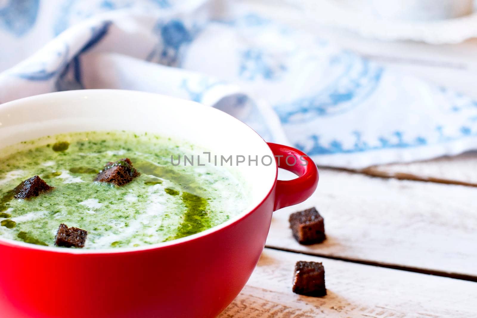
Operator: I'm curious how wide the red bowl handle is. Reply in plain English.
Robot: The breadth of the red bowl handle is about 2.3 cm.
Operator: What's the depth of the dark bread crouton at 118,173 in this frame? Reply in plain English.
Robot: The z-distance from the camera to the dark bread crouton at 118,173 is 35.5 cm.
Operator: Camera distance of the red bowl handle? Reply in plain English.
Robot: The distance from the camera to the red bowl handle comes out to 32.9 cm.
Operator: Next: overall length of the dark bread crouton at 118,173. Reply in plain English.
Robot: The real-world length of the dark bread crouton at 118,173 comes to approximately 1.8 cm.
